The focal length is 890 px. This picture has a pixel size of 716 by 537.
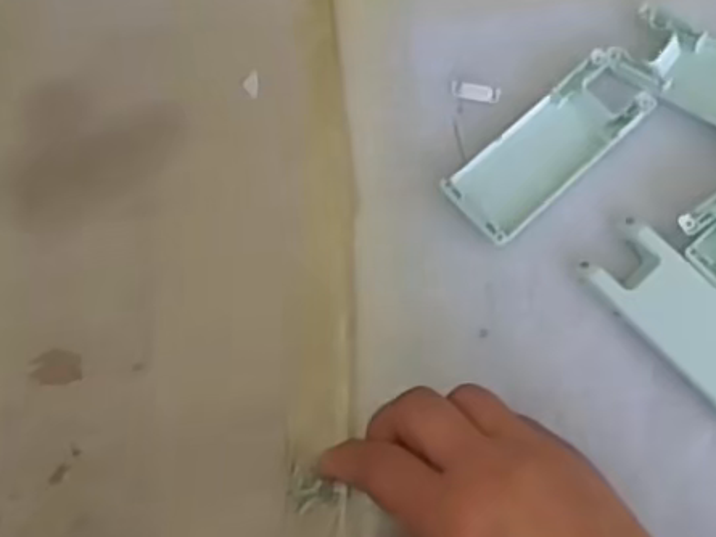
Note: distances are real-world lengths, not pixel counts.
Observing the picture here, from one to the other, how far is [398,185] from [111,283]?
0.450 feet

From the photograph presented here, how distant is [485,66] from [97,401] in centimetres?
23.4

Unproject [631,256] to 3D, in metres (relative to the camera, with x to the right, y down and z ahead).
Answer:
(0.122, -0.006, 0.399)

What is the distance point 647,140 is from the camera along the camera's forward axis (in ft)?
1.34

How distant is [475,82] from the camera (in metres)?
0.42

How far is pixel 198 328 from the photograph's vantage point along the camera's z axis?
15.77 inches

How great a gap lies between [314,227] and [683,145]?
17.3cm

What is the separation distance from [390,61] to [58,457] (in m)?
0.23

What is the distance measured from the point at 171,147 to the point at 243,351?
105 mm

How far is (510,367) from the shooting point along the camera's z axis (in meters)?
0.39

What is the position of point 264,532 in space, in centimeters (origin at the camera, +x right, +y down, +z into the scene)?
(-3.8, 10.8, 38.1)

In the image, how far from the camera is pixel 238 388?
0.39 m

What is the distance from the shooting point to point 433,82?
0.42 m

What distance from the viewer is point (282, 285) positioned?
1.326ft

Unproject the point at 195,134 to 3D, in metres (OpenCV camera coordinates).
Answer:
(-0.078, -0.065, 0.423)

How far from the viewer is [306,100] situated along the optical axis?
1.392ft

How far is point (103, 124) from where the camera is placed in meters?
0.42

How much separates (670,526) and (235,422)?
18.2 cm
